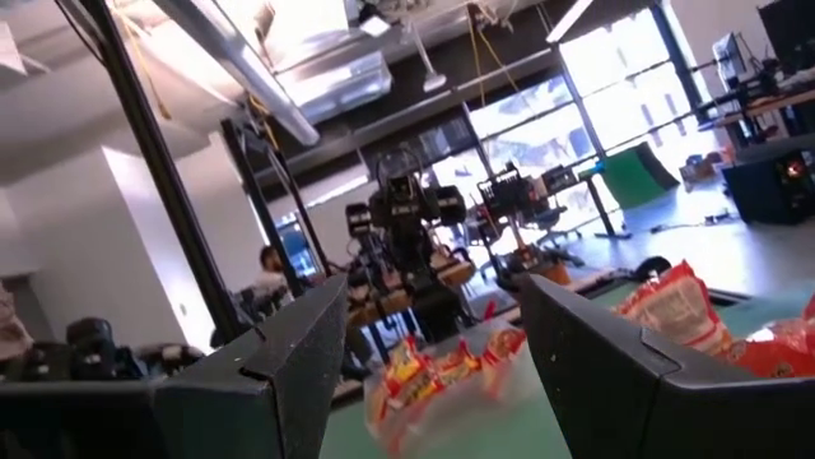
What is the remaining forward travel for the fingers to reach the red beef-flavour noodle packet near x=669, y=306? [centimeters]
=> 24.7
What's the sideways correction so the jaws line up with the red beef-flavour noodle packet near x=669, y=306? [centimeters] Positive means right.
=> 24.0
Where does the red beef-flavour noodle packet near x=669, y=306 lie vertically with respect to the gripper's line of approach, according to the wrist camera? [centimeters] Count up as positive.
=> -15.0
